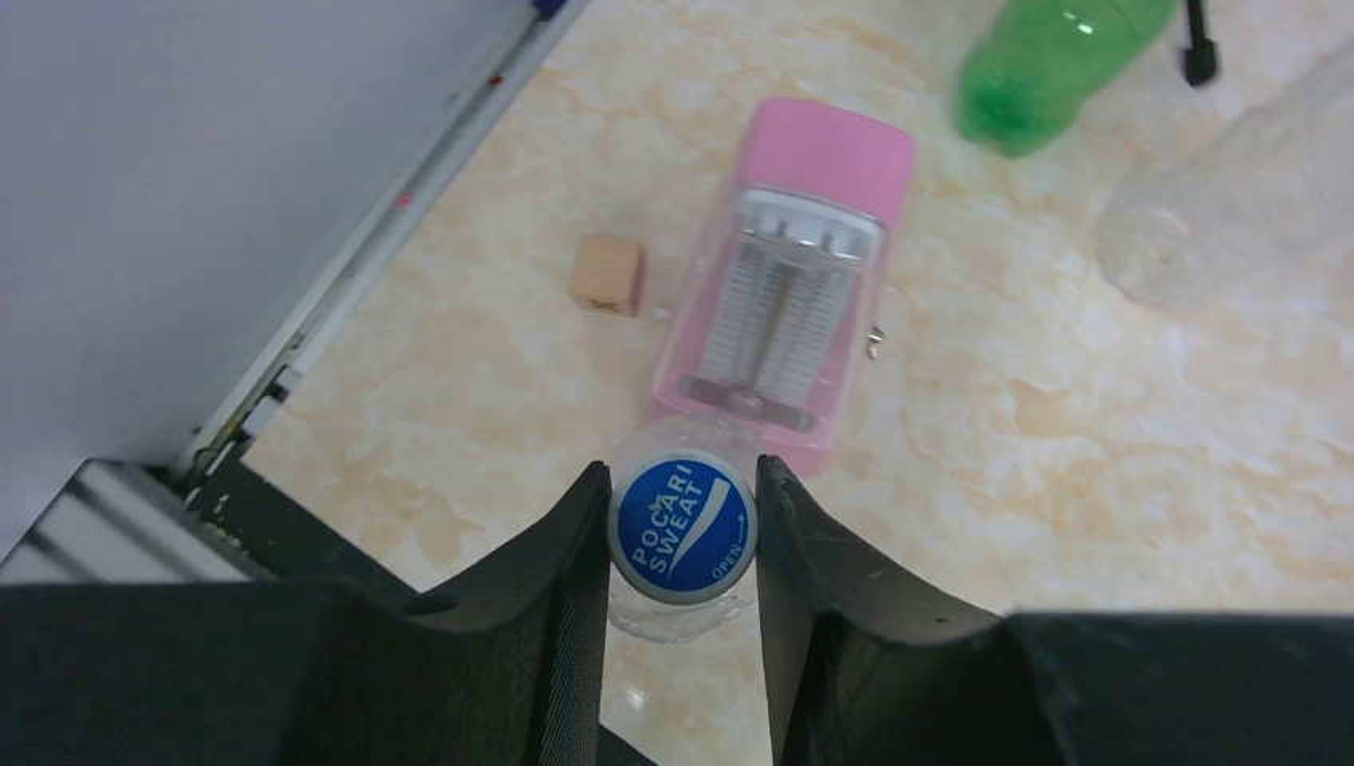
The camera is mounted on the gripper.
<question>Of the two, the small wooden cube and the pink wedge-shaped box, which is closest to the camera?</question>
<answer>The pink wedge-shaped box</answer>
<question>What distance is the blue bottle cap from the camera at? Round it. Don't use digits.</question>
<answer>Thirteen centimetres</answer>
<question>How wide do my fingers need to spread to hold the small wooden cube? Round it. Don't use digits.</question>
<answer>Three centimetres</answer>
